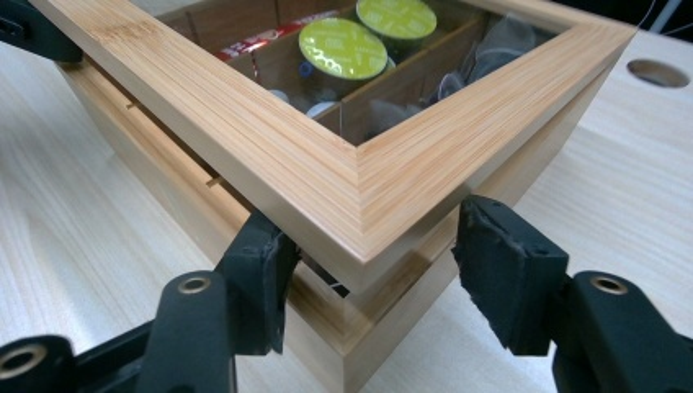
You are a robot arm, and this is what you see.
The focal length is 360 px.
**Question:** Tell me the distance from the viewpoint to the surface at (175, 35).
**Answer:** 136 millimeters.

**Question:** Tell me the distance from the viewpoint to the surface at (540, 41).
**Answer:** 199 millimeters.

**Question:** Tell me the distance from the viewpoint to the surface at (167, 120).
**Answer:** 106 millimeters.

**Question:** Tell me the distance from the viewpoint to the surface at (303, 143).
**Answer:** 87 millimeters.

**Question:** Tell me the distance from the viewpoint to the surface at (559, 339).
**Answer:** 67 millimeters.

